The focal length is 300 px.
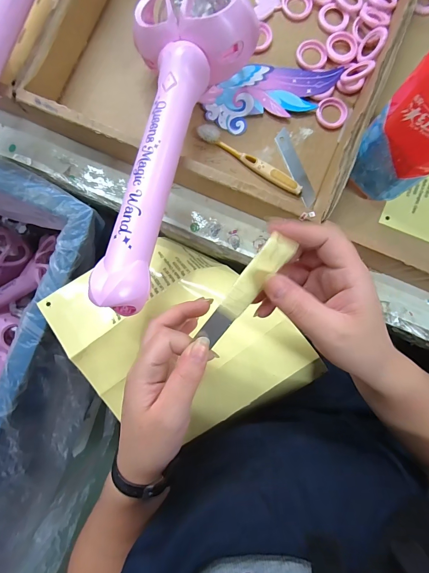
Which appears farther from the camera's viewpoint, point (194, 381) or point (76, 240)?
point (76, 240)

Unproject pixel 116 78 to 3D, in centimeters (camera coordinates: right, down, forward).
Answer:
(-12.1, -25.6, 37.6)

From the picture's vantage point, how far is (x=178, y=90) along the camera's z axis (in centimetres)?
28.9

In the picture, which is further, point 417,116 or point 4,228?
point 4,228

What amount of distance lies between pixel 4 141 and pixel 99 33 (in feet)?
0.582

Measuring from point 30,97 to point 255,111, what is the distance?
244mm

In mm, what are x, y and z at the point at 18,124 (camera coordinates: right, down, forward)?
(-239, -197, 371)

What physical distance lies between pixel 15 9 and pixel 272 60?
0.275 metres

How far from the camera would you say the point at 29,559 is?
568mm

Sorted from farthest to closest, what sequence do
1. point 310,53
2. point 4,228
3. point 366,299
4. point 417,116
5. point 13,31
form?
point 4,228 → point 310,53 → point 13,31 → point 417,116 → point 366,299

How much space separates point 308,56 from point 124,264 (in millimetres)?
346

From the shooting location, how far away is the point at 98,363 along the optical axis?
0.322 metres

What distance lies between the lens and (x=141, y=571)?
0.209 metres

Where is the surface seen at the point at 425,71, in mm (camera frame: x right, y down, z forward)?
(152, -155, 220)

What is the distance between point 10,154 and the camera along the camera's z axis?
0.368 metres

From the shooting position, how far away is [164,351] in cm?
22.1

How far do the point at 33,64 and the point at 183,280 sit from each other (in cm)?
27.7

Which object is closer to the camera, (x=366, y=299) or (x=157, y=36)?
(x=366, y=299)

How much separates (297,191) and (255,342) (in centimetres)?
18.1

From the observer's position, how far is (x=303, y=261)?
0.234 m

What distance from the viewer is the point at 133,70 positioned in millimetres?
375

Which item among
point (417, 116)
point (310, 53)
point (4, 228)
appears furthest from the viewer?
point (4, 228)

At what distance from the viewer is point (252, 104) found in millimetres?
362
